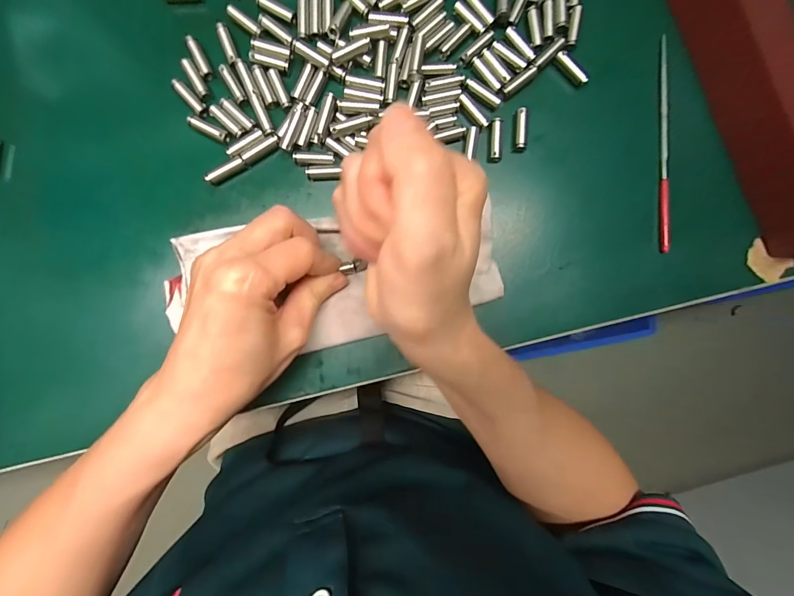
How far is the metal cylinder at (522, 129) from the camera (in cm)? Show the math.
Opposite edges: (521, 107), (520, 152)
Physical size ≈ 2.8 cm
Size in the image = √((521 − 520)² + (152 − 107)²) = 45 px
Focal length ≈ 360 px
Distance from the camera = focal length × physical size ÷ size in the image = 360 × 2.8 ÷ 45 = 22.4 cm
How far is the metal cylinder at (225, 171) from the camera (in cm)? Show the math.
Opposite edges: (206, 181), (243, 161)
Physical size ≈ 2.6 cm
Size in the image = √((243 − 206)² + (181 − 161)²) = 42 px
Distance from the camera = focal length × physical size ÷ size in the image = 360 × 2.6 ÷ 42 = 22.3 cm
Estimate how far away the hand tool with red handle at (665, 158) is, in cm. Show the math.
Opposite edges: (664, 34), (664, 254)
Physical size ≈ 13.9 cm
Size in the image = 254 − 34 = 220 px
Distance from the camera = focal length × physical size ÷ size in the image = 360 × 13.9 ÷ 220 = 22.7 cm
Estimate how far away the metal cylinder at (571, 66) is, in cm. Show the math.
Opposite edges: (557, 53), (584, 84)
Physical size ≈ 2.5 cm
Size in the image = √((584 − 557)² + (84 − 53)²) = 41 px
Distance from the camera = focal length × physical size ÷ size in the image = 360 × 2.5 ÷ 41 = 22.0 cm
